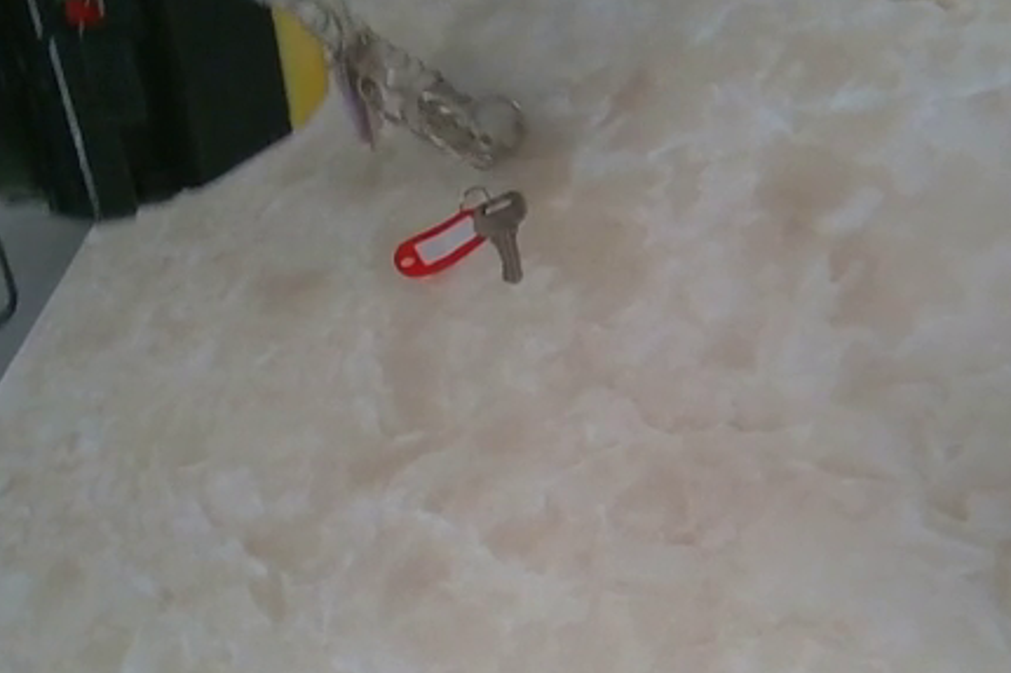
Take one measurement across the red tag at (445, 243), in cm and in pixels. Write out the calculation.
Physical size ≈ 4.0 cm
Endpoints: (399, 269), (475, 227)
Size in the image = sqrt((475 - 399)^2 + (269 - 227)^2) = 87 px
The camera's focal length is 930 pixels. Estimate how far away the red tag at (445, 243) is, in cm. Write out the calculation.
Distance = focal length * physical size / size in the image = 930 * 4.0 / 87 = 42.8 cm
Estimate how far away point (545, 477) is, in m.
0.345
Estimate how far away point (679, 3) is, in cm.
42.8
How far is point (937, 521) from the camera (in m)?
0.275
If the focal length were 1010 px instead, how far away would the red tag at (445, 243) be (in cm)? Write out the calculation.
Distance = focal length * physical size / size in the image = 1010 * 4.0 / 87 = 46.4 cm
